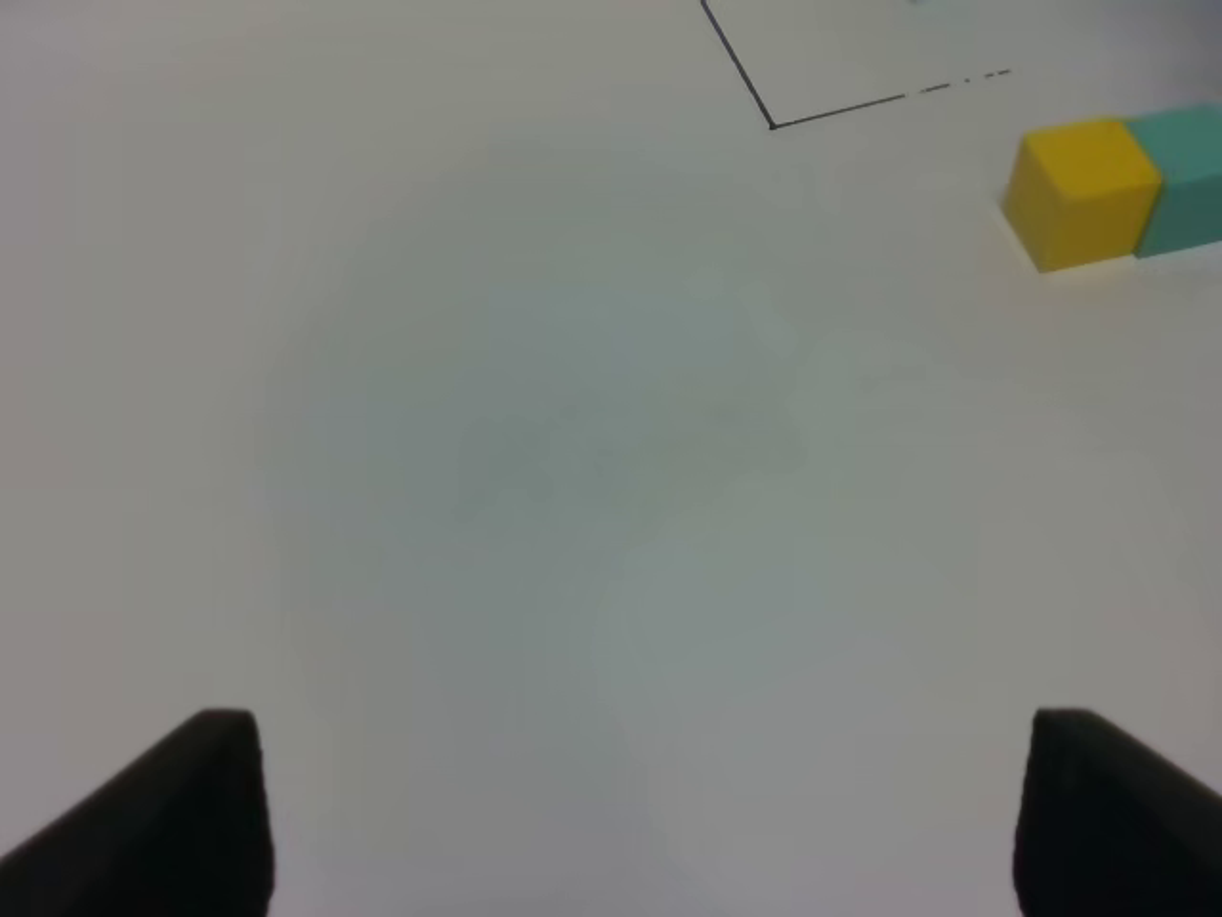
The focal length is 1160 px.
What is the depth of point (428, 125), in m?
0.452
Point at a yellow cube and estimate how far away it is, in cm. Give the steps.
Position in the image: (1083, 182)
Endpoints: (1003, 209), (1160, 176)
Size in pixels = sqrt((1160 - 1003)**2 + (209 - 176)**2) = 160 px
Actual size ~ 4.9 cm
Distance = focal length * actual size / size in pixels = 1160 * 4.9 / 160 = 35.5 cm
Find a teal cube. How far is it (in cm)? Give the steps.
Position in the image: (1180, 138)
Endpoints: (1173, 111), (1181, 246)
Size in pixels = sqrt((1181 - 1173)**2 + (246 - 111)**2) = 135 px
Actual size ~ 4.4 cm
Distance = focal length * actual size / size in pixels = 1160 * 4.4 / 135 = 37.8 cm
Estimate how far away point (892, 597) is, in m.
0.300
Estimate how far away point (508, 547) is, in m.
0.318
